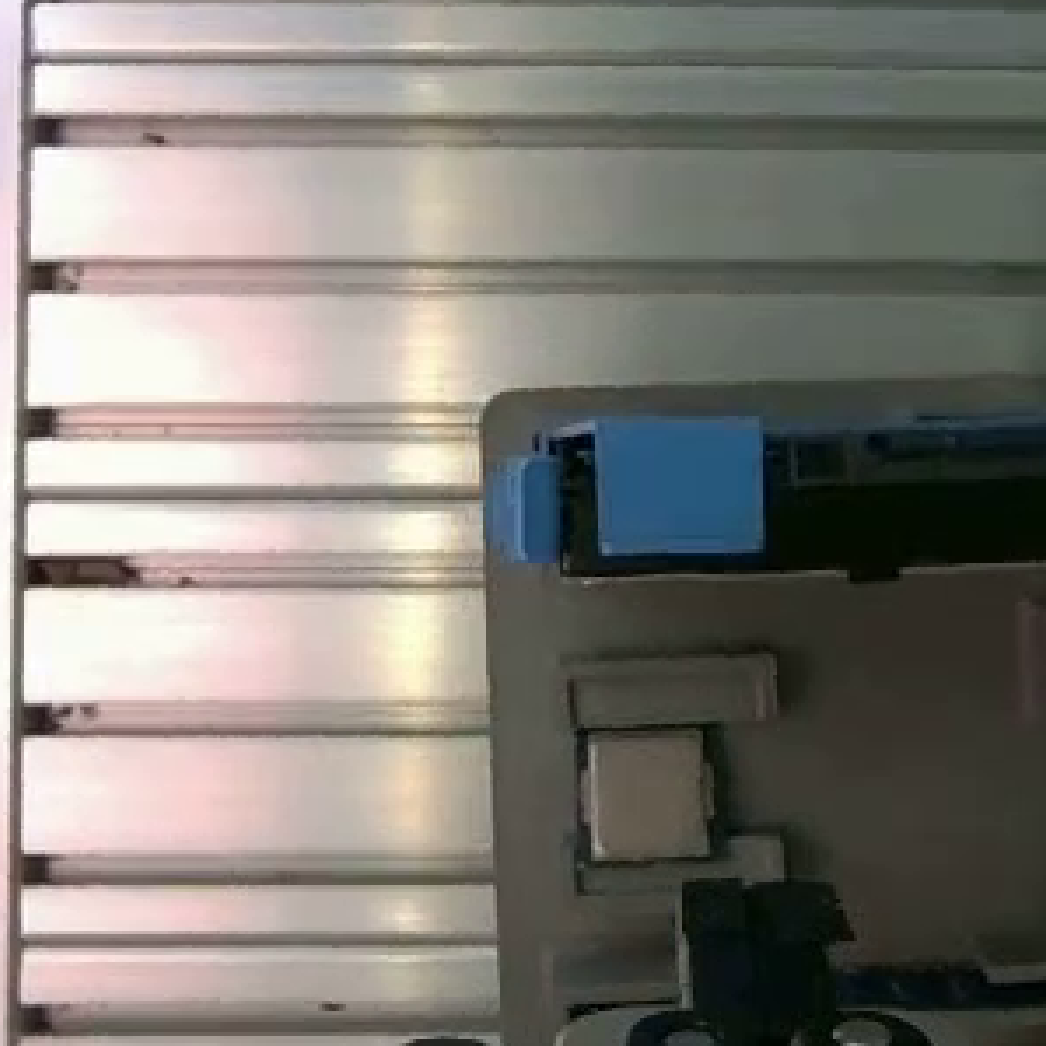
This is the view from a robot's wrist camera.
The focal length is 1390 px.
Please determine how far apart the chip @ x=652, y=792 and the disk @ x=876, y=495 are. Tell me briefly.
Close to 16.3 cm.
How wide is the chip from the gripper's point of view? Tell me briefly.
It's about 3.3 cm across.
I'd like to know which is nearer the camera: the disk or the chip. Tell me briefly.
The disk is nearer the lens.
